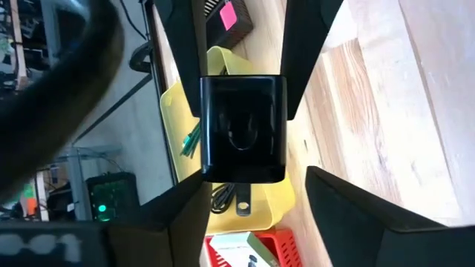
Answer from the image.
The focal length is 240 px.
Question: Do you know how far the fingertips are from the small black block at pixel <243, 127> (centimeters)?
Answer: 3.7

